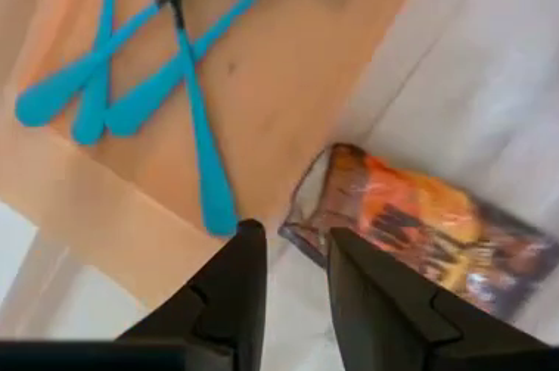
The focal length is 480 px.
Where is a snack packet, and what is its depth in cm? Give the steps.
Pixel: (422, 228)
Opposite edges: (296, 190), (540, 284)
Span in pixels = √((540 − 296)² + (284 − 190)²) = 261 px
Physical span ≈ 12.5 cm
Depth = focal length × physical span / span in pixels = 480 × 12.5 / 261 = 23.0 cm
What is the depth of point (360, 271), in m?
0.08
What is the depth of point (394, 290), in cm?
7.3
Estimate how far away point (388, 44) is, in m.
0.23
